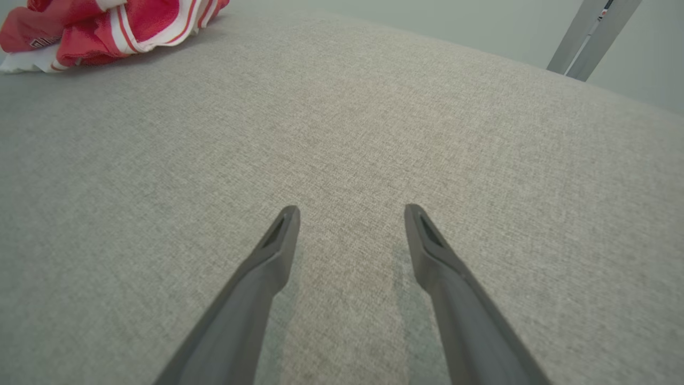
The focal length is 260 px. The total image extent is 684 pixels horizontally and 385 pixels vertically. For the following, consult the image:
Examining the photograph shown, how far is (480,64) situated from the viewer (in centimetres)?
24.1

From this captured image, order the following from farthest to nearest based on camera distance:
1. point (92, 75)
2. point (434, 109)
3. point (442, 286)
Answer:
point (92, 75), point (434, 109), point (442, 286)

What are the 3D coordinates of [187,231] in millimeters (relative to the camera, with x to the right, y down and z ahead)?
(-77, 20, 130)

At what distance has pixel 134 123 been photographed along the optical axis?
184mm

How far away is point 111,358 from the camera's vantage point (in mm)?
101

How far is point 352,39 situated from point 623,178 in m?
0.249

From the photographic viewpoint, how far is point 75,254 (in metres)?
0.127

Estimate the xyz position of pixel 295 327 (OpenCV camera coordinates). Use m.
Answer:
(-0.018, 0.053, 0.103)

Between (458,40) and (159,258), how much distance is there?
65.0cm

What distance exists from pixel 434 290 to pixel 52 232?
195 mm

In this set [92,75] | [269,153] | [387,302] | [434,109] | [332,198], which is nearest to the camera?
[387,302]

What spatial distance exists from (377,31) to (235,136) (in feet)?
0.724

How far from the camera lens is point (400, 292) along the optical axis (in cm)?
10.8

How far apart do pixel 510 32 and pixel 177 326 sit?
2.172 ft

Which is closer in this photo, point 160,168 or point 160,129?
point 160,168

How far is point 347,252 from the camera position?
12.0 centimetres

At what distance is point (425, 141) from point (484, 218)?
0.197 ft

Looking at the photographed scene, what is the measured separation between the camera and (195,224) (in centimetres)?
13.2

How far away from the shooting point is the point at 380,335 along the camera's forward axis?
3.93 inches

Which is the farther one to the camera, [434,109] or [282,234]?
[434,109]

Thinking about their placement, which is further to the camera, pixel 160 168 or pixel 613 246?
pixel 160 168

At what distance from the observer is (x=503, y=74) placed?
0.756 ft

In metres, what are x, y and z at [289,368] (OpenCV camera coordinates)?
(-0.019, 0.065, 0.095)
